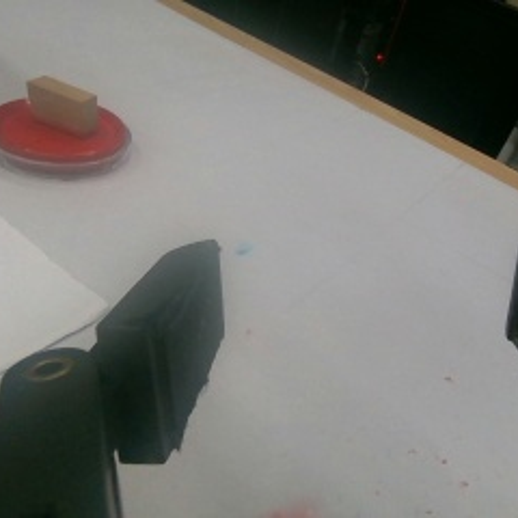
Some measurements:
> Does dragging the red ink dish @ (35, 147) leftward take it away from the middle of the image?
Yes.
> Scanning sideways across the image, starting from which edge, left or right, would the red ink dish @ (35, 147) turn up sooner?
Left.
